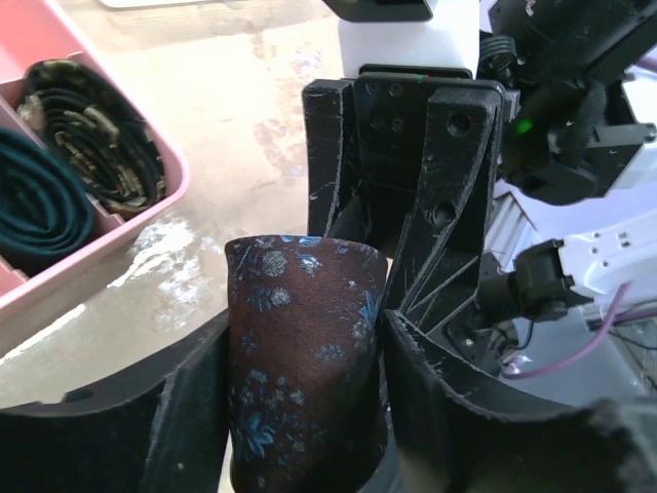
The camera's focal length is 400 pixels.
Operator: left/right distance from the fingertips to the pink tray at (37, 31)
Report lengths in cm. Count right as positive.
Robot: -20.5
